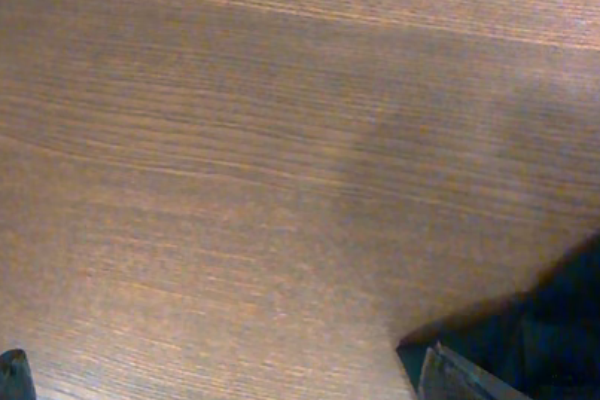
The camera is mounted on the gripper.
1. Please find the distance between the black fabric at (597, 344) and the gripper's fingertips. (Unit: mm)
271mm
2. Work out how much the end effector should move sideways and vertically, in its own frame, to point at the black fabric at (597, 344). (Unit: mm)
right 205mm and down 115mm
